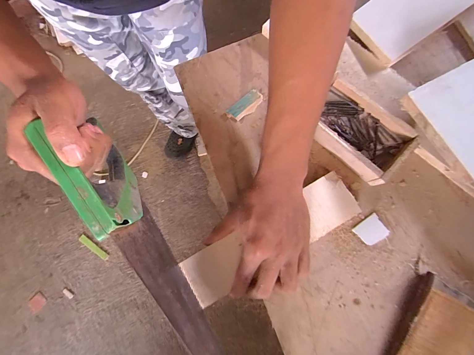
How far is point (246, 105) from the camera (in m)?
0.368
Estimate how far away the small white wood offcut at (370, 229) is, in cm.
33.0
